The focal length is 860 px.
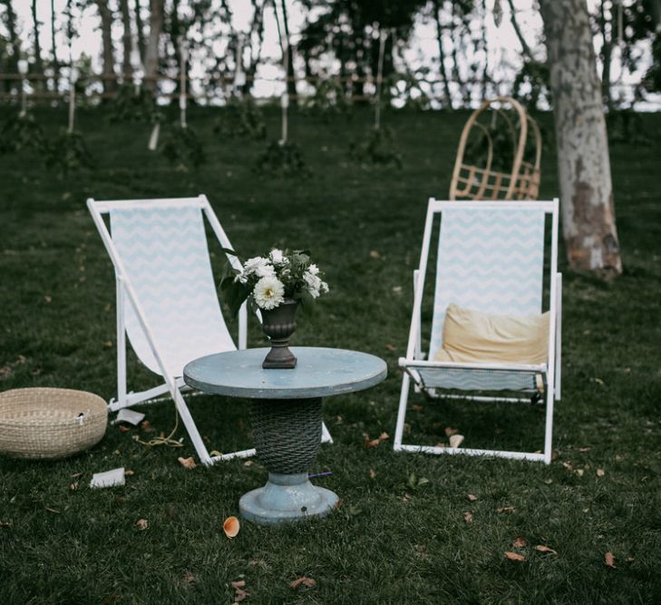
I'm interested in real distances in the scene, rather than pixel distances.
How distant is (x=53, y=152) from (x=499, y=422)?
615cm

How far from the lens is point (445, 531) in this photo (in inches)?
126

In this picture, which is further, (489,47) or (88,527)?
(489,47)

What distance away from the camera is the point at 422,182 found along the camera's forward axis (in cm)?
1218

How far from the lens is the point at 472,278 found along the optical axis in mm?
5090

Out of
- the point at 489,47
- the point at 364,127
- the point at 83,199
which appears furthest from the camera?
the point at 489,47

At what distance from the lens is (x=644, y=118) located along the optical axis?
17016 mm

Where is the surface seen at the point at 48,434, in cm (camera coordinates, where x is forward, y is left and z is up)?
(379, 125, -58)

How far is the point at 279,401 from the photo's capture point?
3.38m

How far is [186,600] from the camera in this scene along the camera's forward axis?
2.68m

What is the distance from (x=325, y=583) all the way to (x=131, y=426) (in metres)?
2.05

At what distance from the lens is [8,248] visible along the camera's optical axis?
28.1 ft

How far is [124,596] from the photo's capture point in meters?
2.72

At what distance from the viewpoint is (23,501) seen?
345 cm

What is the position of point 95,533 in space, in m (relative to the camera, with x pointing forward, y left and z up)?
(3.17, 0.87, -0.85)

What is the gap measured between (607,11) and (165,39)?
11553 mm

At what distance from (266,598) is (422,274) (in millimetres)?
2403

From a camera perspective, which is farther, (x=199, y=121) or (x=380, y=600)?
(x=199, y=121)

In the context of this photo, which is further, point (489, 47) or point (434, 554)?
point (489, 47)

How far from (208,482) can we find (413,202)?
7781mm

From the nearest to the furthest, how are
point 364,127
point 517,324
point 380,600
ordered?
point 380,600 < point 517,324 < point 364,127

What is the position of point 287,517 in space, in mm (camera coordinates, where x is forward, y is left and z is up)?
(3299, 164, -826)

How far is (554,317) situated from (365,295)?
3.13 metres
